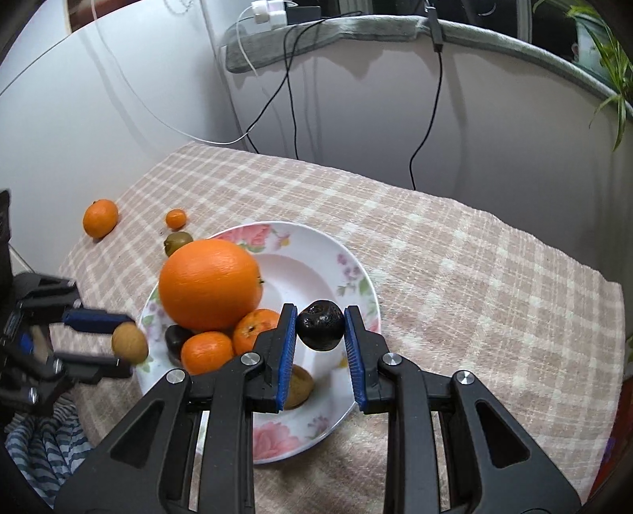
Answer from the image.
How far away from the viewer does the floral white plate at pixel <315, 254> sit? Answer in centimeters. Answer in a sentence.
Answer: The range from the camera to the floral white plate at pixel <315, 254> is 18.3 centimetres.
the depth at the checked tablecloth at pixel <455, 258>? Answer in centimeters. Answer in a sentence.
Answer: From the viewpoint of this photo, the checked tablecloth at pixel <455, 258> is 19.0 centimetres away.
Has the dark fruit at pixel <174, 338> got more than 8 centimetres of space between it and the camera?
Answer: Yes
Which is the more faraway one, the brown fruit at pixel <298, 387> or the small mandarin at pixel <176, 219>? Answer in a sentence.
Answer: Between the brown fruit at pixel <298, 387> and the small mandarin at pixel <176, 219>, the object deeper in the scene is the small mandarin.
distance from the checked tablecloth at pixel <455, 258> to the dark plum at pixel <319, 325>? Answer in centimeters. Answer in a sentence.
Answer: distance from the checked tablecloth at pixel <455, 258> to the dark plum at pixel <319, 325> is roughly 14.6 centimetres
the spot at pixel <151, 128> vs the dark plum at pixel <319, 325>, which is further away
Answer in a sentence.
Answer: In this photo, of the spot at pixel <151, 128> and the dark plum at pixel <319, 325>, the more distant one is the spot at pixel <151, 128>.
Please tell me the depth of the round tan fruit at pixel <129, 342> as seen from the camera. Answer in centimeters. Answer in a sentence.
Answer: The round tan fruit at pixel <129, 342> is at a depth of 10.2 centimetres.
